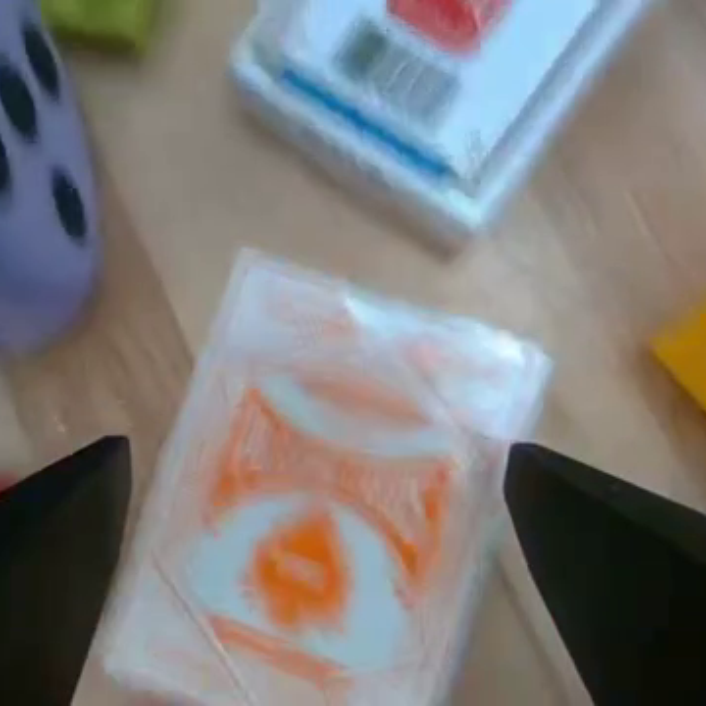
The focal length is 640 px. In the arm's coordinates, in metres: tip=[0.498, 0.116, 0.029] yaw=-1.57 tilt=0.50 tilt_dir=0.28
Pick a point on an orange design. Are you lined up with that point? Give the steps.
Orange design: at (330, 491)
Going straight down, the gripper lands at: (330, 458)
Offset right in the image ≈ 0.000 m
Offset up in the image ≈ -0.007 m
Image right, in the arm's axes = (cos(yaw), sin(yaw)) = (cos(-1.57), sin(-1.57)) = (0.001, -1.000)
Image up, in the arm's axes = (-sin(yaw), cos(yaw)) = (1.000, 0.001)
Move = offset right × image right + offset up × image up = 0.000 × (0.001, -1.000) + (-0.007) × (1.000, 0.001) = (-0.007, 0.000) m
New position = tip + move = (0.498, 0.116) + (-0.007, 0.000) = (0.491, 0.116) m
Length of the move = √((-0.007)² + 0.000²) = 0.007 m
Lined up (within 0.02 m)? 0.007 < 0.02, so yes
